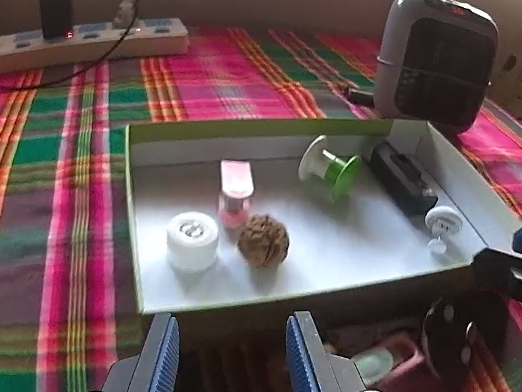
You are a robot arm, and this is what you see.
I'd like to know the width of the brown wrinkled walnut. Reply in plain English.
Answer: The brown wrinkled walnut is roughly 2.7 centimetres across.
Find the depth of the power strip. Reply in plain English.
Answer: From the lens, the power strip is about 37.8 centimetres away.
